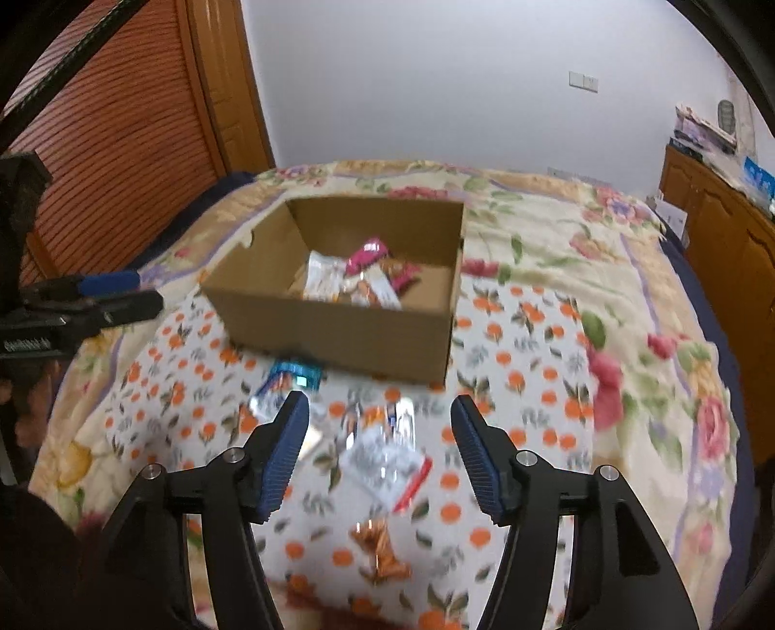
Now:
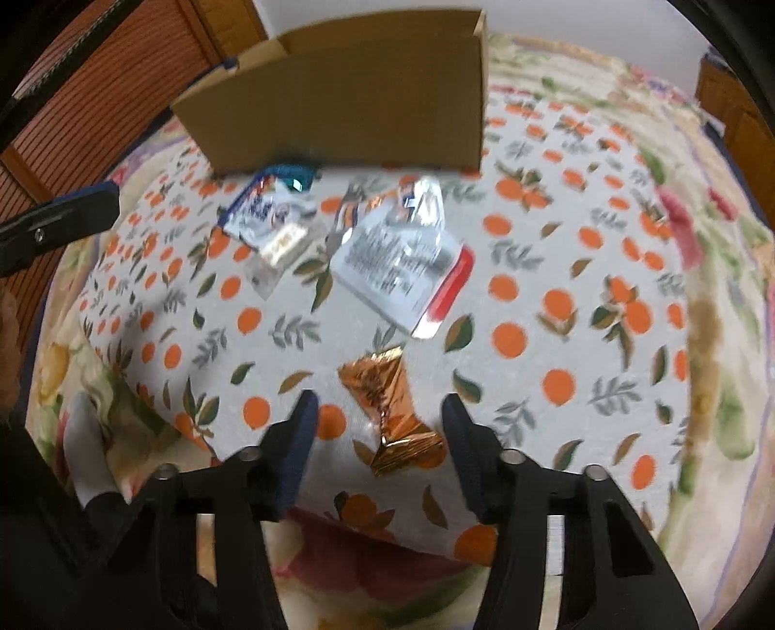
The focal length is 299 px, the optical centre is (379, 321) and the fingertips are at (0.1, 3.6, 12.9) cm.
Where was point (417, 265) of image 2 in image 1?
[396, 472]
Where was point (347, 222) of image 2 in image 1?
[349, 430]
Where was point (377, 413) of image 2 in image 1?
[373, 554]
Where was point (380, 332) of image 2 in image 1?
[373, 508]
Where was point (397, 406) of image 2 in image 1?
[384, 551]
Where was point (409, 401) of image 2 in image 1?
[390, 548]
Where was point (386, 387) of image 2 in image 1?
[377, 540]
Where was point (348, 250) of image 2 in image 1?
[351, 454]
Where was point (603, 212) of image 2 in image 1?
[532, 410]
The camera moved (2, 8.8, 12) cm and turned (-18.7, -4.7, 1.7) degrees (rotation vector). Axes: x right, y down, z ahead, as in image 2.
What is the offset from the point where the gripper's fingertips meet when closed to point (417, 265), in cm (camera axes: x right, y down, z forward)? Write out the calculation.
Match in image 1: (396, 472)
Lens distortion: too large to triangulate
Depth ≈ 17.4 cm
Right of the camera = (x − centre x) × depth / focal length = (417 − 379) × 17.4 / 299 = 2.2 cm
Down from the camera = (y − centre y) × depth / focal length = (265 − 321) × 17.4 / 299 = -3.3 cm
From the fingertips = (right, down, depth) − fingertips = (2.2, -3.3, 17.4) − (0.1, 3.6, 12.9) = (2.1, -6.9, 4.5) cm
Is that point where the fingertips would close? no
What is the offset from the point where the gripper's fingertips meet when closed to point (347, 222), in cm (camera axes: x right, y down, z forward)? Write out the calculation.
Match in image 1: (349, 430)
Lens distortion: too large to triangulate
Depth ≈ 21.1 cm
Right of the camera ≈ -2.3 cm
Down from the camera ≈ -7.3 cm
From the fingertips = (right, down, depth) − fingertips = (-2.3, -7.3, 21.1) − (0.1, 3.6, 12.9) = (-2.4, -10.9, 8.2) cm
Is that point where the fingertips would close? no
